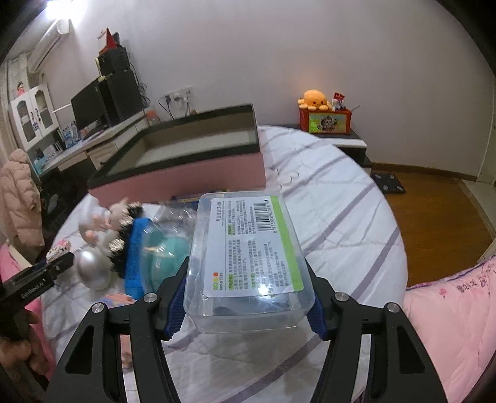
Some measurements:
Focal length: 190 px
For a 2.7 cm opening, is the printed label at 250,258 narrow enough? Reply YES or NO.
NO
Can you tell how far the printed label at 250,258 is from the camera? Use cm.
Maybe 9.1 cm.
